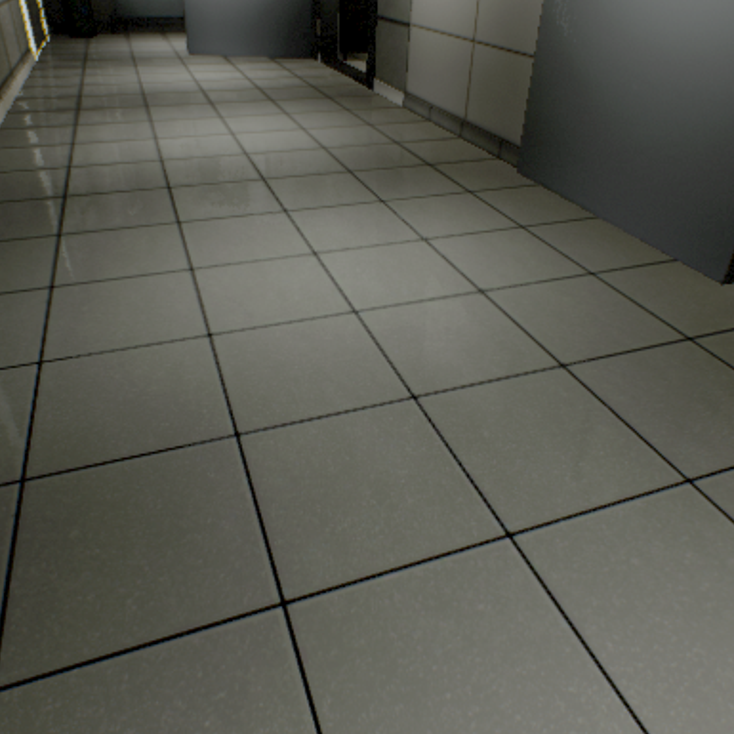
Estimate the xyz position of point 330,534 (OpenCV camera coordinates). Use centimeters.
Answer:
(-8, 35, 135)

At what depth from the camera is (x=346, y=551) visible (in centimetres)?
132

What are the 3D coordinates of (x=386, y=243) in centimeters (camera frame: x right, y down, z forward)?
(8, -55, 261)

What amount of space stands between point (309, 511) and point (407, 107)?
416cm

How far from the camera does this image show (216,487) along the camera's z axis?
145cm

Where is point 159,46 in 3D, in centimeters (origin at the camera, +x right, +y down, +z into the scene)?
(-263, -406, 732)

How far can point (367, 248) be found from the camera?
255 centimetres

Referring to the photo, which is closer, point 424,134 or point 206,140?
point 206,140

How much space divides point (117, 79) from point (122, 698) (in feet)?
19.2

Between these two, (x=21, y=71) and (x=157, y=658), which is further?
(x=21, y=71)

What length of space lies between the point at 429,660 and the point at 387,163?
2985mm

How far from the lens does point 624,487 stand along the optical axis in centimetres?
150

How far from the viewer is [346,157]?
11.9ft

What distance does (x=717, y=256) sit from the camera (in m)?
2.35

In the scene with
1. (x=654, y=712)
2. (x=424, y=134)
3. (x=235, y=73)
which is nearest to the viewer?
(x=654, y=712)

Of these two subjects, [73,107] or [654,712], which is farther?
[73,107]

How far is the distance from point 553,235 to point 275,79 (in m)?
4.10

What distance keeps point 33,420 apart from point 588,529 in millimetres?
1401

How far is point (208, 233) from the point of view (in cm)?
263

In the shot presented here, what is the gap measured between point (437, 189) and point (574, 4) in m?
1.07

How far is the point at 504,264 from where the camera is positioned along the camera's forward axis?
2473 millimetres

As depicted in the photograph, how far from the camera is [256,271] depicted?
2348 mm

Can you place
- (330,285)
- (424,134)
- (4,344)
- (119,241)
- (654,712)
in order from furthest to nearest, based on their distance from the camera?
(424,134) → (119,241) → (330,285) → (4,344) → (654,712)
